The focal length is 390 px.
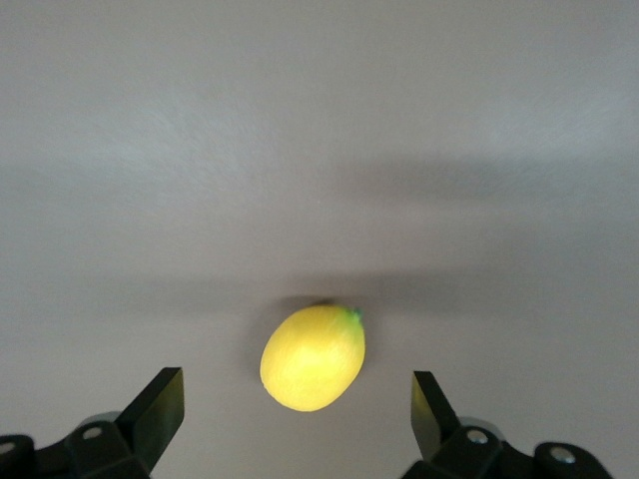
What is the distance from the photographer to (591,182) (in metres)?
0.243

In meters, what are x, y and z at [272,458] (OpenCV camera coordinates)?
(-0.039, 0.164, 0.294)

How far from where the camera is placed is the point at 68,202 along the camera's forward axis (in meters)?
0.254

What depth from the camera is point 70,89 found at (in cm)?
24.0

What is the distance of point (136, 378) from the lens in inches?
11.05

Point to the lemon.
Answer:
(313, 357)

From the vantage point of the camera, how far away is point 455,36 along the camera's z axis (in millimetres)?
231

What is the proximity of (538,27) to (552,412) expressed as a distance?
0.853 ft

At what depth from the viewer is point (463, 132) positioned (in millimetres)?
239

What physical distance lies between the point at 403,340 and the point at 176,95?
8.67 inches

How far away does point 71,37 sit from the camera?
23.3cm

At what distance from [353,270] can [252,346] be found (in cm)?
9.1

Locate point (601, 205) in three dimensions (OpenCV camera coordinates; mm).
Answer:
(179, -25, 246)

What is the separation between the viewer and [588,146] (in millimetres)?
242

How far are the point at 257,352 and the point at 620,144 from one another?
0.906 ft
